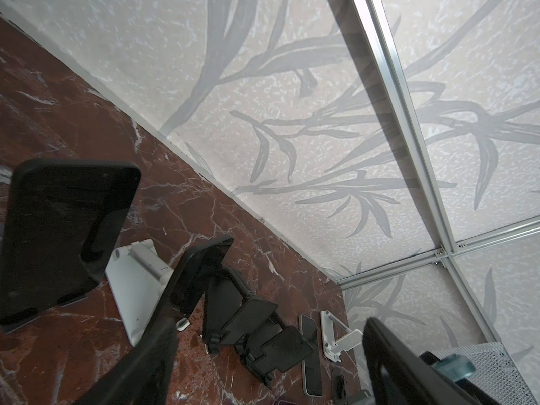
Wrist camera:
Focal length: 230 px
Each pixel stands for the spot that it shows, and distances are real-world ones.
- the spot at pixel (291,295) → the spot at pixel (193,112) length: 45.2 cm
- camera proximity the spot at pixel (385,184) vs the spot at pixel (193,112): the spot at pixel (193,112)
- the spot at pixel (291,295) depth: 57.5 cm
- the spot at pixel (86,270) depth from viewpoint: 20.6 cm
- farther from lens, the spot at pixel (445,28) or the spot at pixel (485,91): the spot at pixel (485,91)
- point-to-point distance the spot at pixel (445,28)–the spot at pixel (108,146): 54.4 cm
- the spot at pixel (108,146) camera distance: 34.0 cm
